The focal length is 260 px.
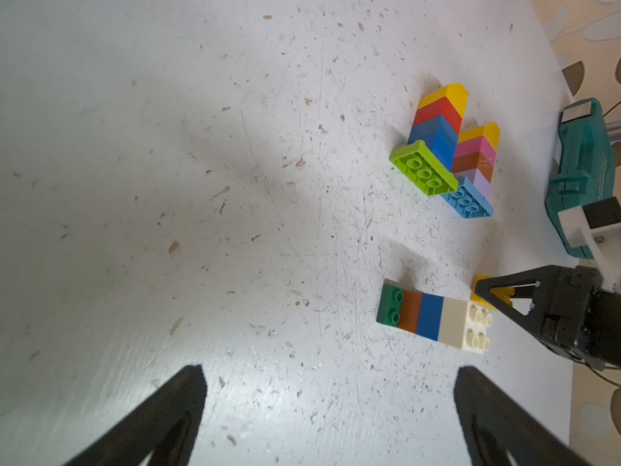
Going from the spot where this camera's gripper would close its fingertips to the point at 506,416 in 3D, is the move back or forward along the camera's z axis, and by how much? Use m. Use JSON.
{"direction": "back", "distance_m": 0.030}

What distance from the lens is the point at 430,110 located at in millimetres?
236

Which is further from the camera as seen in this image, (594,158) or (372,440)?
(594,158)

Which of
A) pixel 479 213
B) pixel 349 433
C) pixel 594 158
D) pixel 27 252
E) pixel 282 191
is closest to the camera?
pixel 27 252

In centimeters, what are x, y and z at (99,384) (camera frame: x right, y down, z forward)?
(-9.7, 6.6, 12.8)

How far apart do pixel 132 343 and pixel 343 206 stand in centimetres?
15.0

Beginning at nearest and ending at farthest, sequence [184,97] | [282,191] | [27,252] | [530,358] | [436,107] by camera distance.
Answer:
[27,252]
[184,97]
[282,191]
[436,107]
[530,358]

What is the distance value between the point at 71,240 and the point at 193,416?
9.3cm

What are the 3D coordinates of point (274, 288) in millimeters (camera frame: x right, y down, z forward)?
(-23, 34, 172)

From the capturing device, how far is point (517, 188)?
1.225ft

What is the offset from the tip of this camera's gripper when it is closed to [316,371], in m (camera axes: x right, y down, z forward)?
(-0.002, 0.043, 0.092)

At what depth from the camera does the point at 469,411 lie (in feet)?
0.264

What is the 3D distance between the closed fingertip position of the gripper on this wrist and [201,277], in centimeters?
9.2

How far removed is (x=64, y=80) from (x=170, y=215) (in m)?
0.068

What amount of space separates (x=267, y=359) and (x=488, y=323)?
16.0 cm

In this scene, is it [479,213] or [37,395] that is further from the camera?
[479,213]

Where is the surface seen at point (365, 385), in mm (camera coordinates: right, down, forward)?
(46, 117, 210)

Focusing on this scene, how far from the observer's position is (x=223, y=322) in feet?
0.512

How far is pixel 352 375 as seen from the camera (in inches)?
8.01

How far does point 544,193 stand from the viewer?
0.434 m

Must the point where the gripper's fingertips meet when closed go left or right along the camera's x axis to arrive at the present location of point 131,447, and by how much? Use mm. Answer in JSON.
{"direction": "left", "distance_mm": 50}

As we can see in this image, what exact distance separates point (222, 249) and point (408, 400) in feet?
0.700

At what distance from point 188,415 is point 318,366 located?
0.377 ft

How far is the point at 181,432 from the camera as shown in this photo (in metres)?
0.086

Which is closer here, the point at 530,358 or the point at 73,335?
the point at 73,335

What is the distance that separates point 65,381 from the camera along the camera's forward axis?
0.123m

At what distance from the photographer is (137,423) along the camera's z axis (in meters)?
0.070
